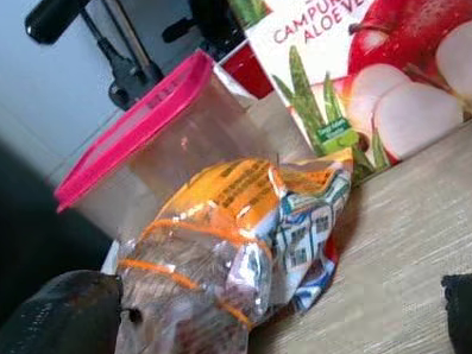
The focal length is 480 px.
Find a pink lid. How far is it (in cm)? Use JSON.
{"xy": [174, 94], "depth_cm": 21.4}
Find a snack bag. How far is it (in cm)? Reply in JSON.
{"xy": [232, 251], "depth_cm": 14.3}
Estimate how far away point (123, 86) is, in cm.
39.1
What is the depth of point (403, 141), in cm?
17.3
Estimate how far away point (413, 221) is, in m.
0.148
